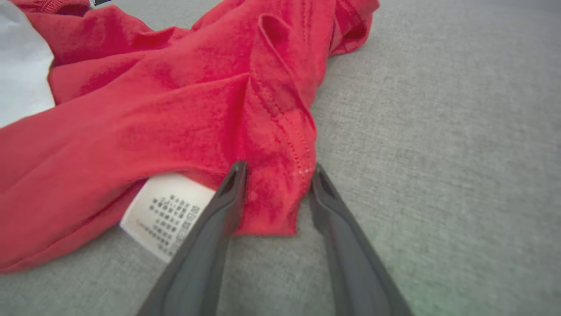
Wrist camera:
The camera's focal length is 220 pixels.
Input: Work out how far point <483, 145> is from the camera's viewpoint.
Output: 0.097 m
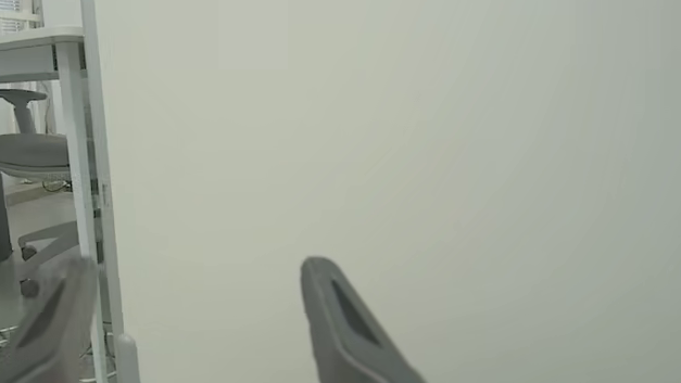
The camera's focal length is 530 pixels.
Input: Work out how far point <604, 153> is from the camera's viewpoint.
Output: 0.610 m
